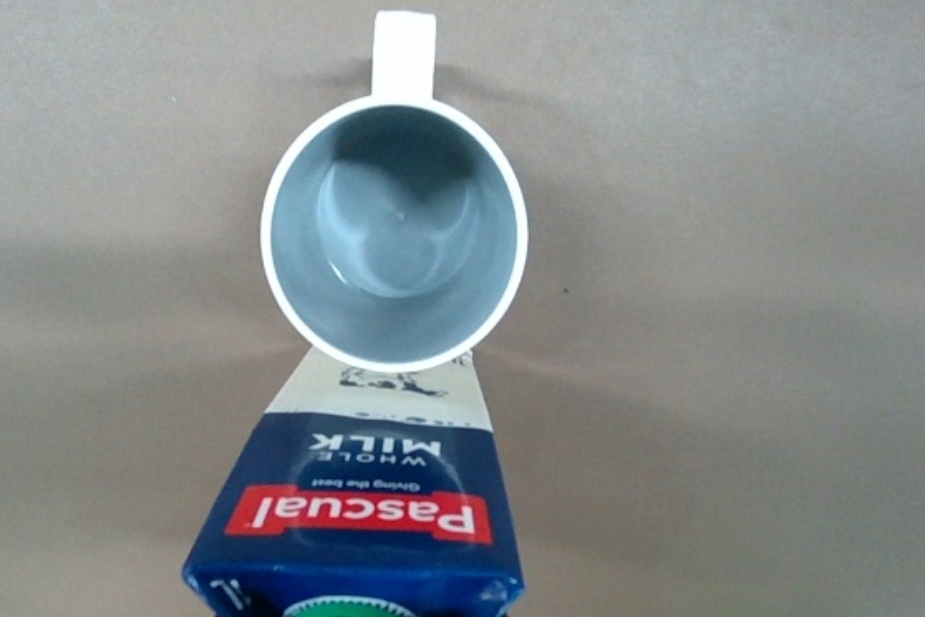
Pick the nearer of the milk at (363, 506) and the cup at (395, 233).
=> It's the milk.
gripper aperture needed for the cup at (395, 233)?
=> Close to 3 in.
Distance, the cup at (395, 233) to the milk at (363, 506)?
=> They're about 6 in apart.
